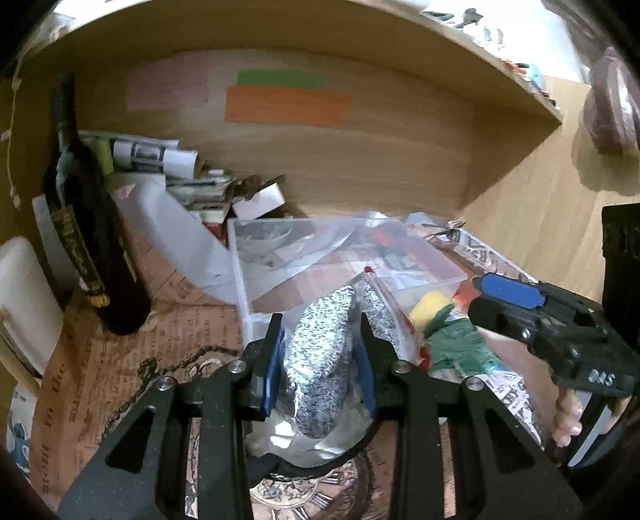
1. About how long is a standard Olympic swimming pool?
A standard Olympic swimming pool is 50 metres long.
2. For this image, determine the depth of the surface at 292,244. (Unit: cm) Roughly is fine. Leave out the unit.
36
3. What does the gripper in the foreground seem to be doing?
Picking up or placing a shiny silver bagged item at a clear plastic bin
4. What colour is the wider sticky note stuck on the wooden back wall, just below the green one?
Orange
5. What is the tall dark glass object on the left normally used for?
Holding wine or another drink
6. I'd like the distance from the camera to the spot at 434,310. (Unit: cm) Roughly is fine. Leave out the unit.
22
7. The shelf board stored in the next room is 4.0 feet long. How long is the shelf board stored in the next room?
4.0 feet
